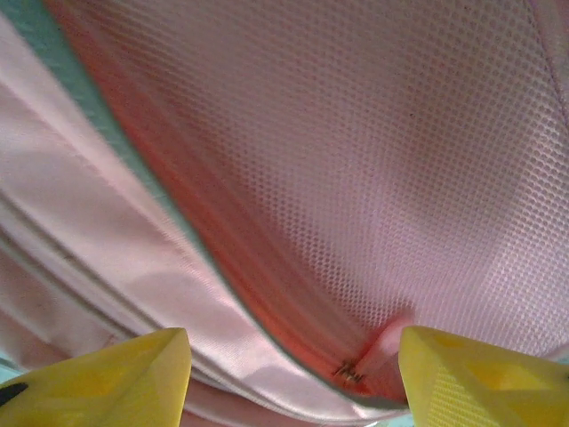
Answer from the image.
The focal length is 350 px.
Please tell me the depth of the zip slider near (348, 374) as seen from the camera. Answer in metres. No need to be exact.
0.14 m

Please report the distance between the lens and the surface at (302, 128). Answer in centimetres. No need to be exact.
9 cm

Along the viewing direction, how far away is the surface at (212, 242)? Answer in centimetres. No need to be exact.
10 cm

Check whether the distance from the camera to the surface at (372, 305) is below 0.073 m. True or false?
false

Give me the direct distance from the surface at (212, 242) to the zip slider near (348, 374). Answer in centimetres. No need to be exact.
8 cm

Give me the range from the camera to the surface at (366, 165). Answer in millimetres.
99 mm

